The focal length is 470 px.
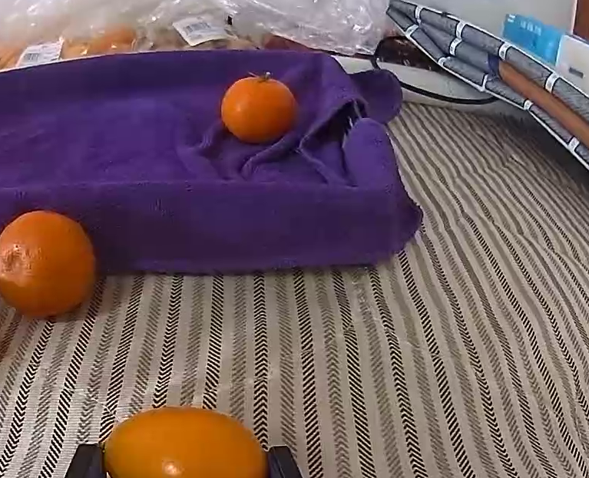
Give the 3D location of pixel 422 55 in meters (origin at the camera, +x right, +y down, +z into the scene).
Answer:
(0.116, -0.160, 0.380)

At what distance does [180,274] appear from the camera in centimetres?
18.4

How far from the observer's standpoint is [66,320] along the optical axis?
0.16 meters

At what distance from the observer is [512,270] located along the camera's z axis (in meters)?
0.21

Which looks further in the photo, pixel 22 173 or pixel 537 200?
pixel 537 200

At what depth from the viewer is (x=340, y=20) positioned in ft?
1.15

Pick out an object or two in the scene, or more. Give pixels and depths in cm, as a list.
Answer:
- egg-shaped orange fruit [186,472]: 8.8 cm
- striped herringbone bedcover [443,399]: 14.8 cm

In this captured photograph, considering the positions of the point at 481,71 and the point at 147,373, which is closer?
the point at 147,373

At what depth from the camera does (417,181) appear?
0.27 meters

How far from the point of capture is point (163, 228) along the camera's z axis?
171 mm

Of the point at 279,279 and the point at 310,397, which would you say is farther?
the point at 279,279

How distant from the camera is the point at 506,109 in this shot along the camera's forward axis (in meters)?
0.35

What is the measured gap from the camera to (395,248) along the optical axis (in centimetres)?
19.3

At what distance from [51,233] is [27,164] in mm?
129

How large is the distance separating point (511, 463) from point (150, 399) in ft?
0.40

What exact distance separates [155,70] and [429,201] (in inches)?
8.52

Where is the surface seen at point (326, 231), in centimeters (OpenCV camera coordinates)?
(1.2, -0.3, 17.7)

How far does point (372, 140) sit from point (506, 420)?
13.5cm
